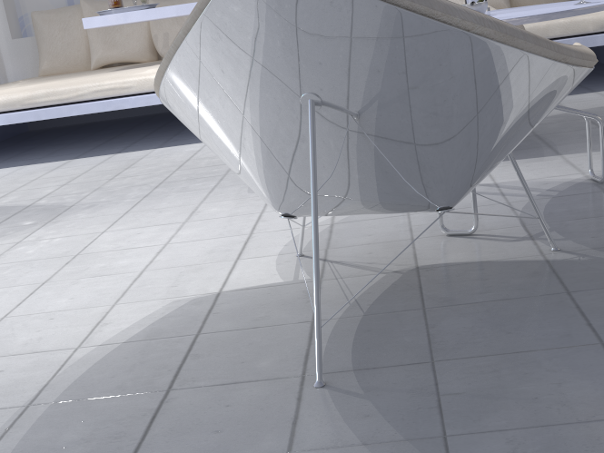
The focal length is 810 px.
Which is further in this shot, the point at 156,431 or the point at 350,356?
the point at 350,356

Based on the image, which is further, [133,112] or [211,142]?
[133,112]

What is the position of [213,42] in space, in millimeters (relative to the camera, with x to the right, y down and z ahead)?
(-148, -310, 1364)

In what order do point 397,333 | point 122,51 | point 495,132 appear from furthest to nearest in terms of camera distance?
point 122,51, point 397,333, point 495,132

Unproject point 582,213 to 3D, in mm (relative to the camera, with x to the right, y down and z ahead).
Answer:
(745, -34, 2102)

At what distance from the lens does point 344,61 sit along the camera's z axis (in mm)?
1313

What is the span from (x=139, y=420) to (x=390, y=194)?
0.60 meters

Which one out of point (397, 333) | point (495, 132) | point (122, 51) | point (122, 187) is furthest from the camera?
point (122, 51)

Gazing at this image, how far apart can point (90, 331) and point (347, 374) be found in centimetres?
68

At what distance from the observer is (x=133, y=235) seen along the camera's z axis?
2.61 m

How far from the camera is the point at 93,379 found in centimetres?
155

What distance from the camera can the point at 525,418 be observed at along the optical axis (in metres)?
1.17

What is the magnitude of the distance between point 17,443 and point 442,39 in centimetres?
95

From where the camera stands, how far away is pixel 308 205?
5.29 ft

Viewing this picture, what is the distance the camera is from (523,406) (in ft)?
3.94

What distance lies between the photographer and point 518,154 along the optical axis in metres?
2.93

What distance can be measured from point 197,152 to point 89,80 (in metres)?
0.95

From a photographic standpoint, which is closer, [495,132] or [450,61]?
[450,61]

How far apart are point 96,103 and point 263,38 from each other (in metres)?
3.18

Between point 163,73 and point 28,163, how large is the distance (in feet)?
10.9

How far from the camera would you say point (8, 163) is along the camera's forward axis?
4718 millimetres

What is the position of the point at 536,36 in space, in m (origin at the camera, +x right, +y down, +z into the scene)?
(0.39, -0.32, 1.33)

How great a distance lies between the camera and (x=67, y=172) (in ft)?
13.5
